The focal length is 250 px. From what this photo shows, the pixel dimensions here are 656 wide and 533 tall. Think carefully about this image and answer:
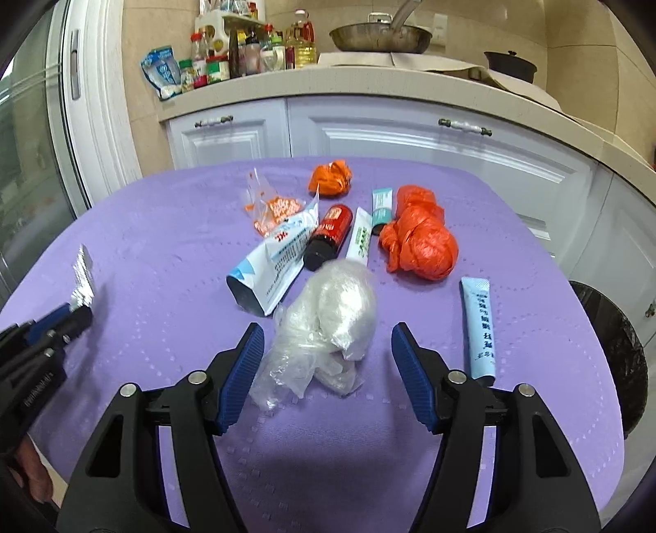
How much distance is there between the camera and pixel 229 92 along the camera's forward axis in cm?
46.7

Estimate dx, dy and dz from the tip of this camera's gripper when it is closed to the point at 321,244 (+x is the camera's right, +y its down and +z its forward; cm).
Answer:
(-0.7, -5.2, 6.0)

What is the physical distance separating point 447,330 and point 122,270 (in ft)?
0.97

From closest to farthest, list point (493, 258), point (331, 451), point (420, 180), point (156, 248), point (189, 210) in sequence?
point (331, 451), point (493, 258), point (156, 248), point (189, 210), point (420, 180)

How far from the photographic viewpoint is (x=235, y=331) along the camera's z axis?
150 millimetres

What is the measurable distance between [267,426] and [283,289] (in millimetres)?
93

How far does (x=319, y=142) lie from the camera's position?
0.53 meters

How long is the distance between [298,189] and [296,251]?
5.84 inches

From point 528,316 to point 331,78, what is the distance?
51.5 centimetres

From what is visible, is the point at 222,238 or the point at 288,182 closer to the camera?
the point at 222,238

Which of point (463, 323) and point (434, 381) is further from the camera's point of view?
point (463, 323)

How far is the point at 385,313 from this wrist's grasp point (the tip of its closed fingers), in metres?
0.05

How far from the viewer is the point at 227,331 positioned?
0.15m

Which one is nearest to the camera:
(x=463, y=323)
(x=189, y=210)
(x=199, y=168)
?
(x=463, y=323)

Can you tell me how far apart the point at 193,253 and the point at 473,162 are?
1.813ft

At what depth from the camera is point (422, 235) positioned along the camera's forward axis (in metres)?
0.16

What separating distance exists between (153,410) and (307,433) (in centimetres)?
7.3

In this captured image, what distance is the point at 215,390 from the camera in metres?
0.07

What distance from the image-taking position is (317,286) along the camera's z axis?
129mm

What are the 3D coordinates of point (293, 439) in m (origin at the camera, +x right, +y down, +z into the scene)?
(-0.017, 0.084, 0.100)

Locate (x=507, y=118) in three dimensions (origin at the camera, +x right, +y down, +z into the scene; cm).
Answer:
(36.5, -29.9, 35.5)

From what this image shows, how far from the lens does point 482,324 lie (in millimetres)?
131

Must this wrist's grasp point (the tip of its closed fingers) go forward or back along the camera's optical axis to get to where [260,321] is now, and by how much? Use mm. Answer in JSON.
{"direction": "forward", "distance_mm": 27}

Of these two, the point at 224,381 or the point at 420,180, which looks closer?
the point at 224,381

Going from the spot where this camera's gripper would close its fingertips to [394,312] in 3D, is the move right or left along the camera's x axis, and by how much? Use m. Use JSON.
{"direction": "right", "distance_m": 0.042}

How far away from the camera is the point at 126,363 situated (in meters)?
0.12

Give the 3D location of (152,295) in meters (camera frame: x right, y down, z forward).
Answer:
(-0.147, 0.026, 0.172)
